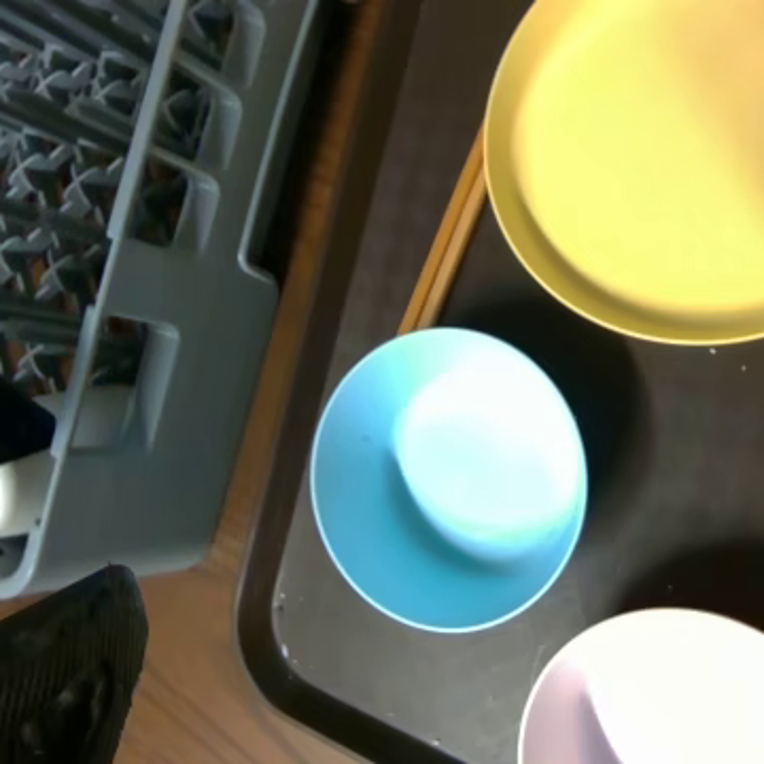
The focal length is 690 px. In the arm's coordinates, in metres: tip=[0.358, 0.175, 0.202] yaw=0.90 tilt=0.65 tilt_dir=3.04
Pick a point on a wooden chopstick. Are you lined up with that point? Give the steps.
Wooden chopstick: pixel (467, 194)
Where the gripper would land if it went straight down: (659, 512)
Error right in the picture ≈ -0.082 m
Error up in the picture ≈ 0.144 m
Picture right, in the arm's axes = (cos(yaw), sin(yaw)) = (cos(0.90), sin(0.90)) = (0.622, 0.783)
Picture up, in the arm's axes = (-sin(yaw), cos(yaw)) = (-0.783, 0.622)
Move = error right × picture right + error up × picture up = -0.082 × (0.622, 0.783) + 0.144 × (-0.783, 0.622) = (-0.164, 0.025) m
New position = tip + move = (0.358, 0.175) + (-0.164, 0.025) = (0.194, 0.200) m
Distance to move = √((-0.164)² + 0.025²) = 0.166 m
Lined up (within 0.02 m)? 0.166 ≥ 0.02, so no
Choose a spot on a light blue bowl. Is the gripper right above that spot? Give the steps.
Light blue bowl: pixel (448, 467)
Where the gripper would land if it went straight down: (659, 512)
Error right in the picture ≈ -0.093 m
Error up in the picture ≈ 0.016 m
Picture right, in the arm's axes = (cos(yaw), sin(yaw)) = (cos(0.90), sin(0.90)) = (0.622, 0.783)
Picture up, in the arm's axes = (-sin(yaw), cos(yaw)) = (-0.783, 0.622)
Move = error right × picture right + error up × picture up = -0.093 × (0.622, 0.783) + 0.016 × (-0.783, 0.622) = (-0.070, -0.063) m
New position = tip + move = (0.358, 0.175) + (-0.070, -0.063) = (0.288, 0.112) m
Distance to move = √((-0.070)² + (-0.063)²) = 0.094 m
Lined up (within 0.02 m)? 0.094 ≥ 0.02, so no
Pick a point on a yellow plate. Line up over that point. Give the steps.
Yellow plate: pixel (733, 136)
Where the gripper would land if it went straight down: (659, 512)
Error right in the picture ≈ 0.034 m
Error up in the picture ≈ 0.153 m
Picture right, in the arm's axes = (cos(yaw), sin(yaw)) = (cos(0.90), sin(0.90)) = (0.622, 0.783)
Picture up, in the arm's axes = (-sin(yaw), cos(yaw)) = (-0.783, 0.622)
Move = error right × picture right + error up × picture up = 0.034 × (0.622, 0.783) + 0.153 × (-0.783, 0.622) = (-0.099, 0.122) m
New position = tip + move = (0.358, 0.175) + (-0.099, 0.122) = (0.259, 0.297) m
Distance to move = √((-0.099)² + 0.122²) = 0.157 m
Lined up before moving (within 0.02 m)? 0.157 ≥ 0.02, so no
